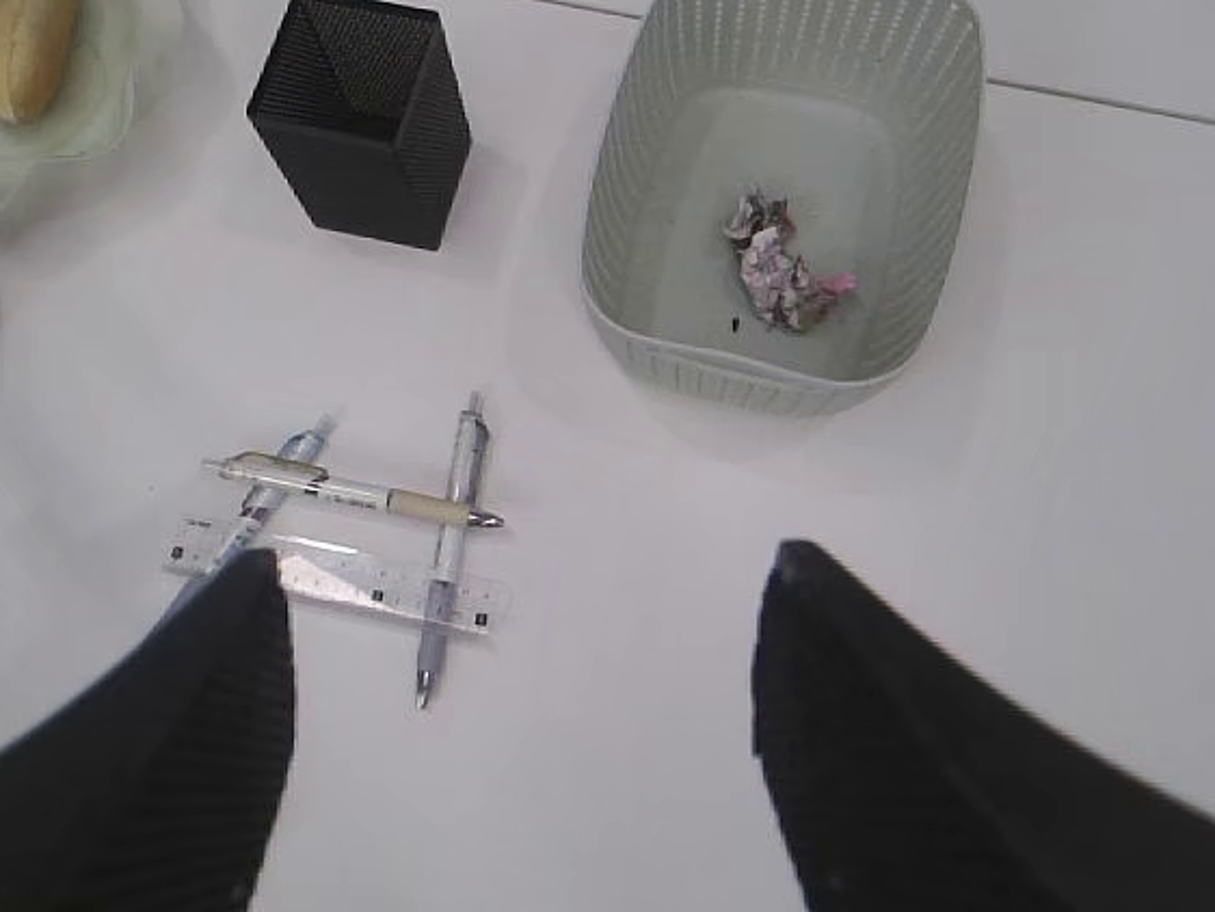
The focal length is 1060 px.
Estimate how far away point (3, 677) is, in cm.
50.8
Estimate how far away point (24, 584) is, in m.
0.52
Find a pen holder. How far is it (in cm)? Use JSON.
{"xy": [357, 113], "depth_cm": 57.9}
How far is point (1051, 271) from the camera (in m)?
0.53
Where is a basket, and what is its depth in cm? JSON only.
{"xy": [822, 91], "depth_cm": 56.8}
